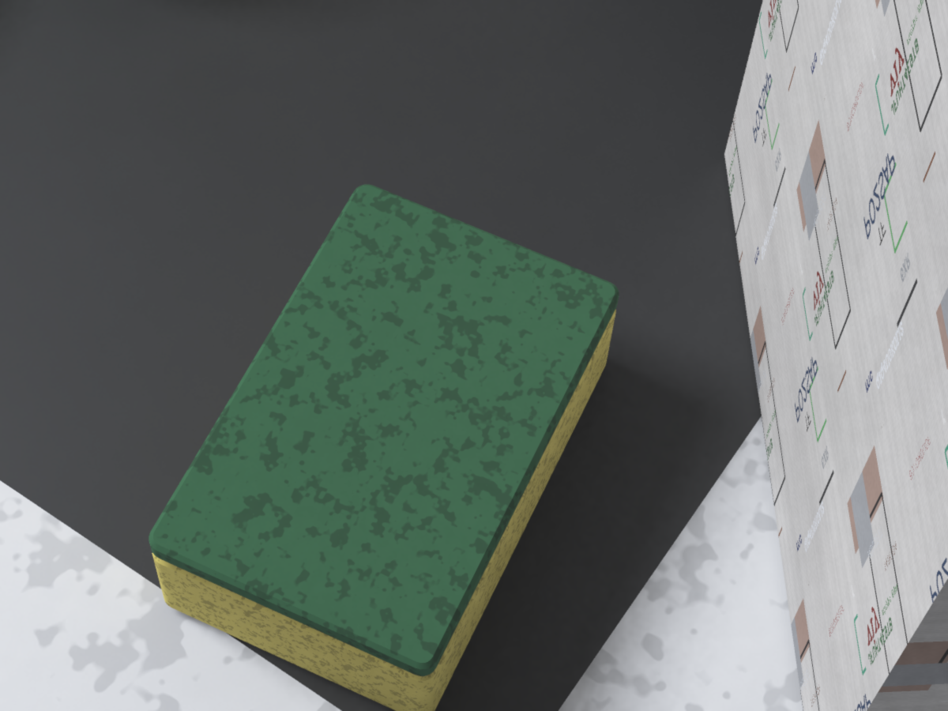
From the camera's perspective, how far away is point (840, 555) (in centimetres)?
40.6

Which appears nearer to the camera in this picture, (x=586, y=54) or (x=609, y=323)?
(x=609, y=323)

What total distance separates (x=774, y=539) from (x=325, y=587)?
0.366 feet

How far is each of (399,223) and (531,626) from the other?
0.318ft

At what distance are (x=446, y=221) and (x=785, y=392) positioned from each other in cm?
8.7

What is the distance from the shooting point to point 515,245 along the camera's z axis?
46.3 cm

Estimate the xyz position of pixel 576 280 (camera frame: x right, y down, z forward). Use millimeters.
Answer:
(23, -17, 459)

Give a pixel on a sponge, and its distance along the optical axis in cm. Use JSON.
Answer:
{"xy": [386, 449], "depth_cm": 43.6}

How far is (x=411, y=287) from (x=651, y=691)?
0.345 ft

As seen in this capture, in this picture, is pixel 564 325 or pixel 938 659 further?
pixel 564 325

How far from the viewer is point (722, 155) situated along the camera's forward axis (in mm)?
520

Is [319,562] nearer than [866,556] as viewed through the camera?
No

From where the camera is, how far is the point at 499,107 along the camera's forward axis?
1.721 feet

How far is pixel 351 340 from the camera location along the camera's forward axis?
44.9cm

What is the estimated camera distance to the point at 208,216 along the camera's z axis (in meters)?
0.51

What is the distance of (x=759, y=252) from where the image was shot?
1.567ft

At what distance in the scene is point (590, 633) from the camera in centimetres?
45.4

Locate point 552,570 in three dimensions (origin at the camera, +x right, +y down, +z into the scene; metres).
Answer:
(0.018, 0.049, 0.461)
